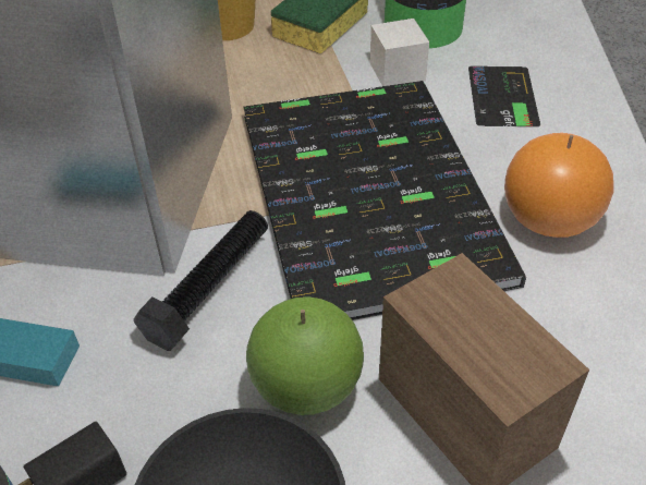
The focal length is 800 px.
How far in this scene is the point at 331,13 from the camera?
73.4 centimetres

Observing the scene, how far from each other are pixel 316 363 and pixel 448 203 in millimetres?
199

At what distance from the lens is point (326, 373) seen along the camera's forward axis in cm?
43.9

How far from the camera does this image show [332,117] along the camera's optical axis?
656mm

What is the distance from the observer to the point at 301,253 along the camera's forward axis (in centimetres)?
55.3

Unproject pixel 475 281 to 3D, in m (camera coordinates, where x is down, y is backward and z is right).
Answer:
(0.022, -0.444, 0.085)

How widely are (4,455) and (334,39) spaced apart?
0.47 metres

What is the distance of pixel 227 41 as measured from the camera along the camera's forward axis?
756 millimetres

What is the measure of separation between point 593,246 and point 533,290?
0.06 metres

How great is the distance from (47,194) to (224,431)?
0.631 feet

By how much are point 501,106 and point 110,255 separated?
1.150 feet

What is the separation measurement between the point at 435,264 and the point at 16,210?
280 millimetres

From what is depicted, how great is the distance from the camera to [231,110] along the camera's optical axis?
68.3cm

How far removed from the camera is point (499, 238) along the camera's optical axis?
559 millimetres

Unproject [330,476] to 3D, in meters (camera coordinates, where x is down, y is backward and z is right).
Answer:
(0.127, -0.430, 0.004)

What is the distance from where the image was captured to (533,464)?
1.479 ft

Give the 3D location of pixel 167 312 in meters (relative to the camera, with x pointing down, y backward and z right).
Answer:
(0.043, -0.496, -0.096)

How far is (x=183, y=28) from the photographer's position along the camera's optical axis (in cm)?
52.5
